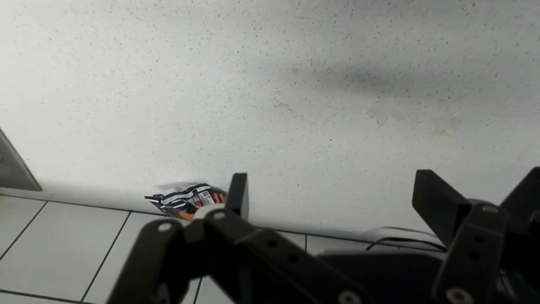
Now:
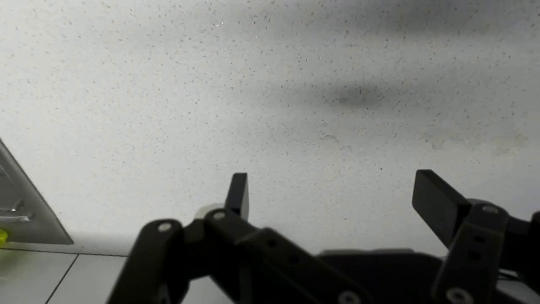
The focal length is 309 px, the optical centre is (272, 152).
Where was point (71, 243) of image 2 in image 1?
[40, 190]
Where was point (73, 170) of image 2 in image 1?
[39, 117]
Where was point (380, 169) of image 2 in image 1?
[330, 140]
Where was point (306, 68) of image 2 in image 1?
[261, 35]
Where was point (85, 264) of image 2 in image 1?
[52, 211]
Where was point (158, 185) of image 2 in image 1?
[122, 139]
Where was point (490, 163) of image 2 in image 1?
[428, 142]
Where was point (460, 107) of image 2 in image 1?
[402, 87]
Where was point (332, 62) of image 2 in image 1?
[285, 31]
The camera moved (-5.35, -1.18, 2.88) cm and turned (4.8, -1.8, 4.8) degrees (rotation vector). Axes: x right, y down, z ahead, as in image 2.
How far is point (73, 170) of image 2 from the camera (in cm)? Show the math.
Match in image 1: (39, 117)
Lens distortion: small
Without the rotation = (39, 117) rotated by (-4.8, 1.8, -4.8) degrees = (54, 162)
Shift in x = 54 - 73 = -19 px
Pixels from centre = 54 - 272 = -218 px
Depth = (focal length * move right - pixels from centre * move ahead) / shift = (309 * (-5.35) - (-218) * 2.88) / (-19) = (-1653.15 - (-627.84)) / (-19) = -1025.31 / (-19) = 54.0 cm
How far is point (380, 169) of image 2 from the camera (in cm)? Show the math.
Match in image 1: (330, 140)
Lens distortion: small
Without the rotation = (330, 140) rotated by (-4.8, 1.8, -4.8) degrees = (340, 161)
Shift in x = 340 - 380 = -40 px
Pixels from centre = 340 - 272 = 68 px
Depth = (focal length * move right - pixels from centre * move ahead) / shift = (309 * (-5.35) - 68 * 2.88) / (-40) = (-1653.15 - 195.84) / (-40) = -1848.99 / (-40) = 46.2 cm
